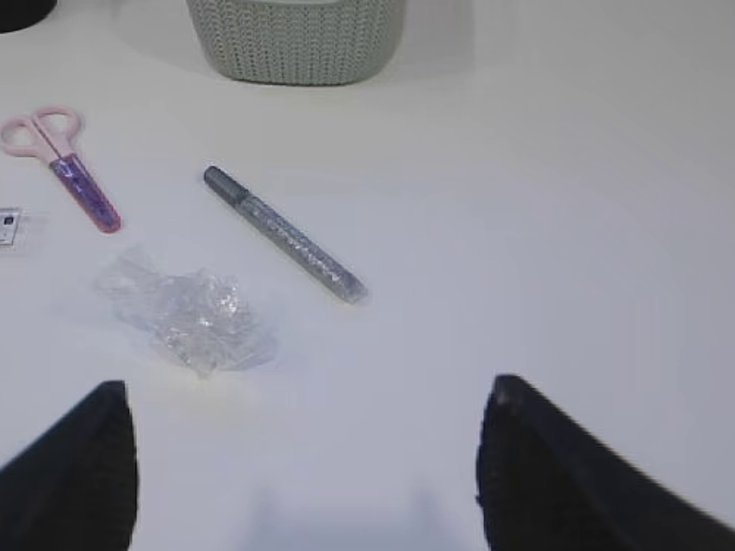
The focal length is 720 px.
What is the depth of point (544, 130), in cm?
49.2
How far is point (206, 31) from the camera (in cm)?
48.6
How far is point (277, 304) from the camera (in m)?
0.402
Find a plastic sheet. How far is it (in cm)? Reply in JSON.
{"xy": [188, 310], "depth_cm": 40.0}
